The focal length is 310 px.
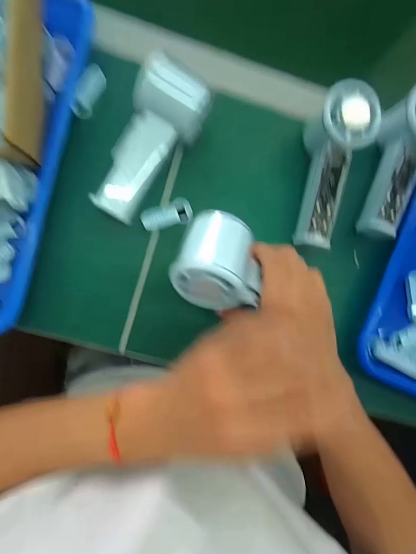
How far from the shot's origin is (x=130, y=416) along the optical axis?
0.219 metres

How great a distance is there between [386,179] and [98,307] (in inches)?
13.91

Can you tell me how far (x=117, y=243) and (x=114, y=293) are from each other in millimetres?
63

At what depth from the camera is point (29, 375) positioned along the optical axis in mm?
440

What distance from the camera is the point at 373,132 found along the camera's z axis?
301mm

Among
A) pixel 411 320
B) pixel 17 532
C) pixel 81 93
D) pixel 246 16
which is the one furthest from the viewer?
pixel 246 16

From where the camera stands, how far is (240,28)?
562 millimetres

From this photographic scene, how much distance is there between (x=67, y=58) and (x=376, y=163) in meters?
0.339

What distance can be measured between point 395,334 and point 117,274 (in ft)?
1.088

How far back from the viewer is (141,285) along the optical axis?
318 millimetres

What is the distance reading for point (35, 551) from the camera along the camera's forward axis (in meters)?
0.168

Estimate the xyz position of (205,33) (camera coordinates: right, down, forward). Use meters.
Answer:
(-0.004, -0.439, 0.565)

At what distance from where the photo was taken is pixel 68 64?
307 millimetres

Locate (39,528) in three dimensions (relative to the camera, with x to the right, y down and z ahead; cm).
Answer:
(-9.9, 14.7, 18.4)

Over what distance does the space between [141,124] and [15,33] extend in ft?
0.351

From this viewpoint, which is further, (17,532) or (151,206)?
(151,206)

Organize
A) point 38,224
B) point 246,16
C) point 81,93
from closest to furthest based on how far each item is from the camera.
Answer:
point 38,224 < point 81,93 < point 246,16

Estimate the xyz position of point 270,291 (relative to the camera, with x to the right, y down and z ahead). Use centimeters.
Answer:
(4.9, 1.1, 24.5)

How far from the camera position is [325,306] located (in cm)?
26.5

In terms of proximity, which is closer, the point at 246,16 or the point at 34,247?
the point at 34,247

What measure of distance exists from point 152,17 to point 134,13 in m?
0.029

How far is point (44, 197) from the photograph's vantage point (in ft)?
0.925

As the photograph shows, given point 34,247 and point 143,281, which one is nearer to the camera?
point 34,247
